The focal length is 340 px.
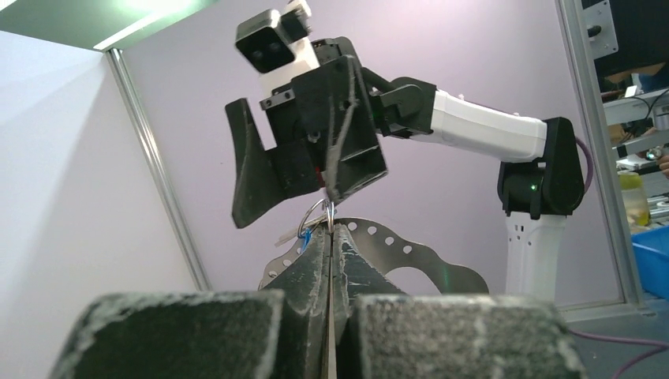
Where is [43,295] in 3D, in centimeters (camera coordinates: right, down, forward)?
(-54.5, 19.5, 62.5)

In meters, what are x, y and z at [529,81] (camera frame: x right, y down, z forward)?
(0.401, -0.226, 0.697)

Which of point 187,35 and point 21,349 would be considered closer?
point 21,349

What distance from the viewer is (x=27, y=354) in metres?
0.580

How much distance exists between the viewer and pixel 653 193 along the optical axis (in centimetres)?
114.9

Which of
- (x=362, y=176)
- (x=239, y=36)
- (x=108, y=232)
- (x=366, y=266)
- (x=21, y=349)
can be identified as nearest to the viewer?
(x=366, y=266)

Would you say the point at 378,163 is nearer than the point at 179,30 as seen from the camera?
Yes

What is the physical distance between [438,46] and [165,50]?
680 mm

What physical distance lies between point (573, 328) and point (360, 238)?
0.770 metres

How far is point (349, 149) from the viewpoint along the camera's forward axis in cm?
25.7

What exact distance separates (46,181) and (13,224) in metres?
0.107

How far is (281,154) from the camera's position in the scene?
12.26 inches

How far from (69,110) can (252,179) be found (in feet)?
2.444

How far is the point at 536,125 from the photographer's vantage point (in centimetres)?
44.2

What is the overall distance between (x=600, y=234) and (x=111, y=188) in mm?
1110

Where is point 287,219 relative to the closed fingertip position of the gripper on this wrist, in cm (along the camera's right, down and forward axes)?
(-12.7, 5.9, 74.9)

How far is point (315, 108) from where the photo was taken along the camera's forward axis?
0.290 m

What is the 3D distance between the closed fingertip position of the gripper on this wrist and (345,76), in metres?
0.156

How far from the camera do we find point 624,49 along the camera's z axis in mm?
759

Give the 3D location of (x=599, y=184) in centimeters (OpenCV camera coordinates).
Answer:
(54.3, -1.3, 69.3)

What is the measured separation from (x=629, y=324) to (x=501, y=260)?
249 millimetres

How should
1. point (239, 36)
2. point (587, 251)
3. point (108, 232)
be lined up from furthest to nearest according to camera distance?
point (108, 232) → point (587, 251) → point (239, 36)

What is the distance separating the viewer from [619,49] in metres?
0.762

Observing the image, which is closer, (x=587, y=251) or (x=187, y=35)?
(x=587, y=251)

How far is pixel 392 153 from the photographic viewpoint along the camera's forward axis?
79.6cm

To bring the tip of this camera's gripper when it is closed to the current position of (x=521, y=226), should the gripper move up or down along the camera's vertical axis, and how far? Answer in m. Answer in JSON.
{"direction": "down", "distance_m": 0.032}

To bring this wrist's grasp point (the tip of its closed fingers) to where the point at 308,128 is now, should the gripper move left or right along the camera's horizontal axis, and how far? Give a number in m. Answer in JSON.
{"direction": "left", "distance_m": 0.023}
